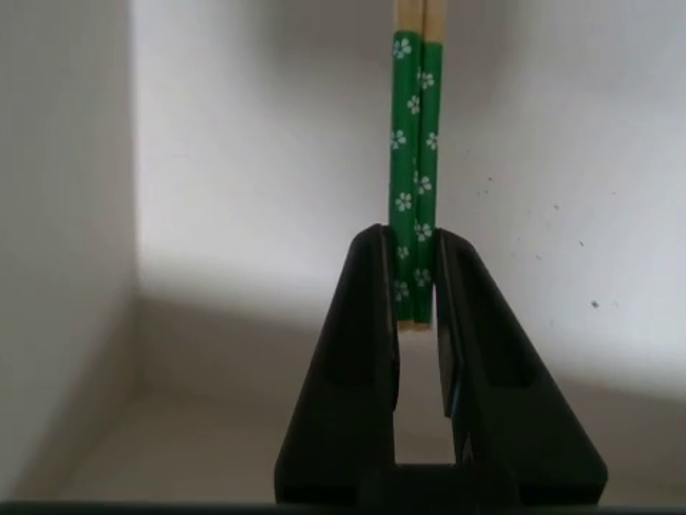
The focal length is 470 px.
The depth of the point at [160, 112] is 20.3cm.
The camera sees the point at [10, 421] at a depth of 17.5cm.
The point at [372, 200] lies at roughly 20.5cm from the camera.
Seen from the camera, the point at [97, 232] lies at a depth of 20.1cm.
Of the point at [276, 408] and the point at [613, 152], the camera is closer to the point at [613, 152].
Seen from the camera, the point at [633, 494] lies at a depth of 22.1cm.
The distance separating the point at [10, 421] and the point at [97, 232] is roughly 7.6cm.
